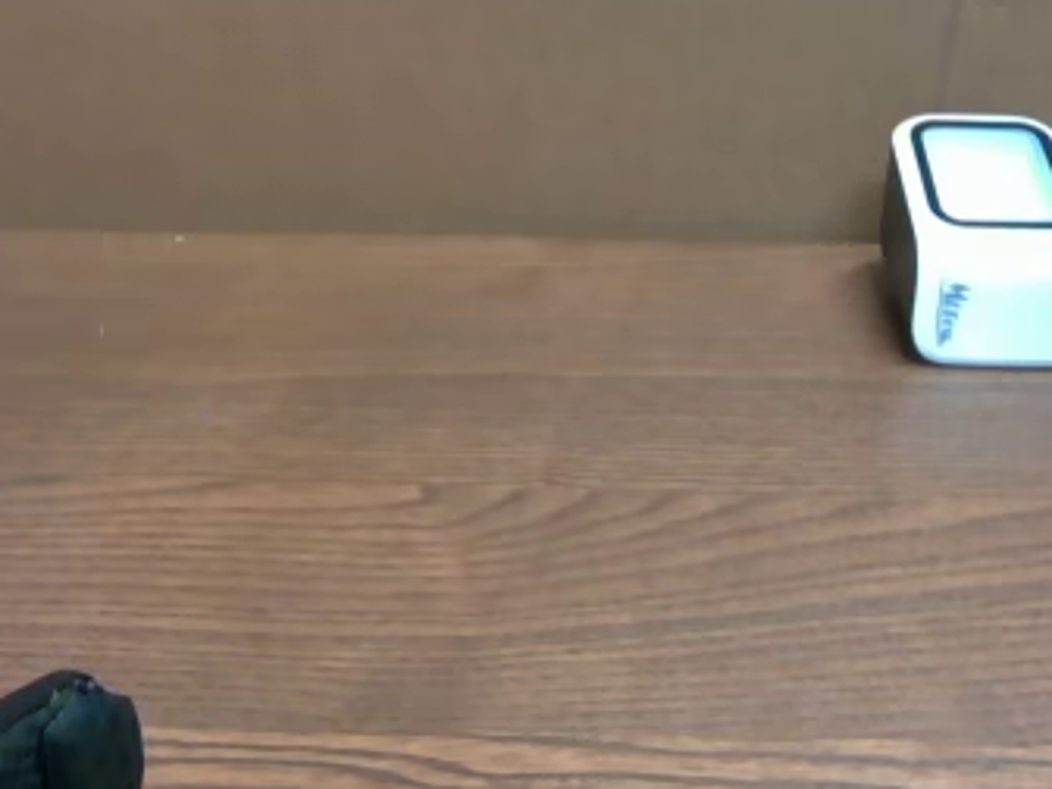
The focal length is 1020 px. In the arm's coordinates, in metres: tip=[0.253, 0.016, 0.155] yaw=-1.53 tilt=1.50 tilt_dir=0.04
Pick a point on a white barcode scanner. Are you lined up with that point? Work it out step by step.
White barcode scanner: at (994, 245)
Going straight down, the gripper lands: below the picture
Error right in the picture ≈ 0.184 m
Error up in the picture ≈ 0.373 m
Picture right, in the arm's axes = (cos(yaw), sin(yaw)) = (cos(-1.53), sin(-1.53)) = (0.041, -0.999)
Picture up, in the arm's axes = (-sin(yaw), cos(yaw)) = (0.999, 0.041)
Move = error right * picture right + error up * picture up = 0.184 * (0.041, -0.999) + 0.373 * (0.999, 0.041) = (0.380, -0.169) m
Target = tip + move = (0.253, 0.016) + (0.380, -0.169) = (0.633, -0.153) m
Distance to move = sqrt(0.380^2 + (-0.169)^2) = 0.416 m
Lined up (within 0.02 m)? 0.416 >= 0.02, so no
